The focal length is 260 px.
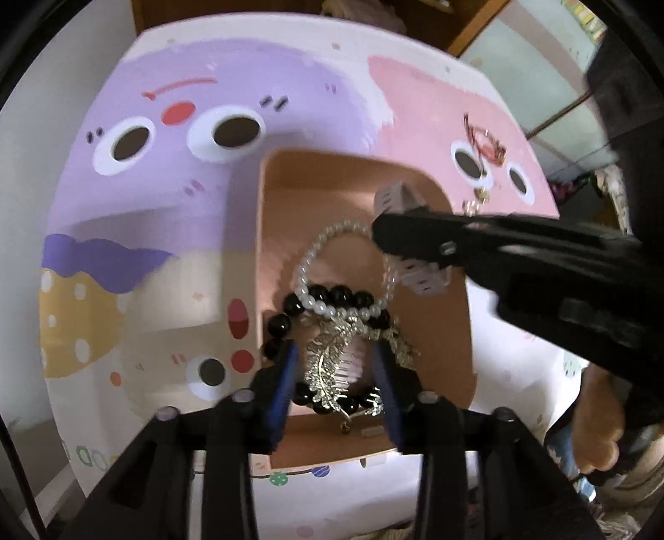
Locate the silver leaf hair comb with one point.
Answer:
(329, 363)

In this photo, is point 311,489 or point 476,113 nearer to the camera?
point 311,489

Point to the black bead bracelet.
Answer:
(333, 293)

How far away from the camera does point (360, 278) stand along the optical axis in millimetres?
182

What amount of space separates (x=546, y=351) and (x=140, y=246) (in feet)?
1.42

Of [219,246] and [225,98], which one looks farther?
[225,98]

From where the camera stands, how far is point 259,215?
129mm

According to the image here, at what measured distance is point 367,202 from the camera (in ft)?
0.65

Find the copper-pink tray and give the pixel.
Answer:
(443, 334)

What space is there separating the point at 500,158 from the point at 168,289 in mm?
409

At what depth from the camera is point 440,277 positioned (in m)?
0.11

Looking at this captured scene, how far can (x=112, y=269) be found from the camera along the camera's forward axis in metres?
0.14

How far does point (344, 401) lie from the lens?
0.14 meters

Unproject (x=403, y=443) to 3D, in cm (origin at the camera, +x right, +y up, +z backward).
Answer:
(2.0, -4.9, -6.0)

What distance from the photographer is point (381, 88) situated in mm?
250

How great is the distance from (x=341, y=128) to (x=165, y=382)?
249 millimetres

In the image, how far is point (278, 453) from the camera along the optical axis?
11.4cm

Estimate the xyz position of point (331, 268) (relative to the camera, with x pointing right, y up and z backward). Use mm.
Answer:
(0, 1, -178)

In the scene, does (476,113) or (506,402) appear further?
(476,113)

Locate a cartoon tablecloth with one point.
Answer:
(248,93)
